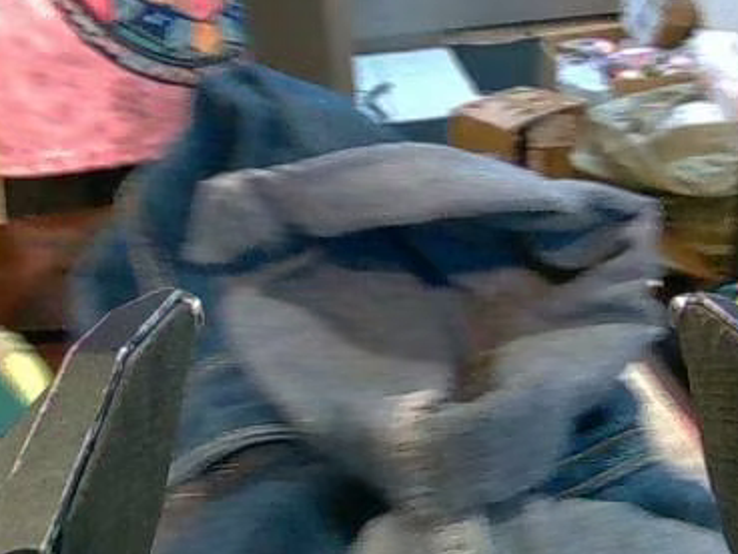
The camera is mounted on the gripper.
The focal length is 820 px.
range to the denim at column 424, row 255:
26.0 cm
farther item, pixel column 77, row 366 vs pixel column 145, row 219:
pixel column 145, row 219
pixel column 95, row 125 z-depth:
89.3 cm
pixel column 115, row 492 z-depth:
8.2 cm
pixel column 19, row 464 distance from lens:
7.6 cm
